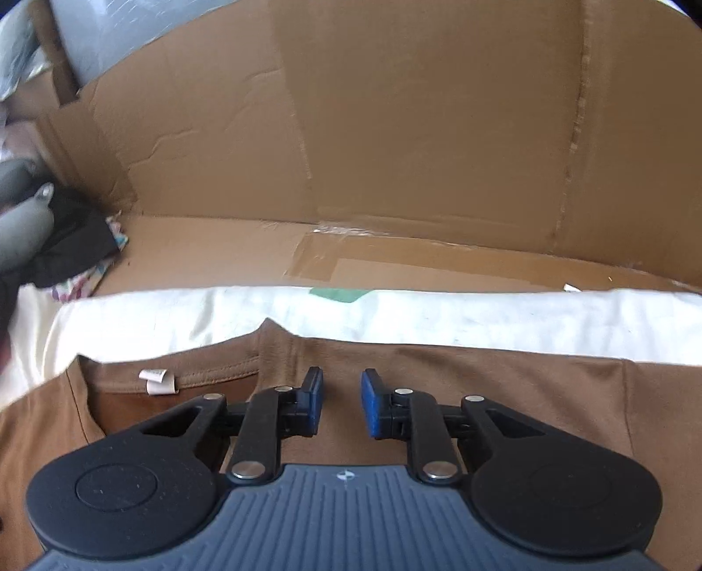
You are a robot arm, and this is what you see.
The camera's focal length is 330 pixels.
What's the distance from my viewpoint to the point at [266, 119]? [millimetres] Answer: around 235 mm
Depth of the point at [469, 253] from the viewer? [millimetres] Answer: around 248 mm
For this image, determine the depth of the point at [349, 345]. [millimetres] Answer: around 183 mm
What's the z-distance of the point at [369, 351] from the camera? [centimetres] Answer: around 17.9 cm
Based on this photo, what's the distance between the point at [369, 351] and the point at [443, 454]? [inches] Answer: around 4.6 in
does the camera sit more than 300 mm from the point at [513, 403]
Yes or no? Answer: no
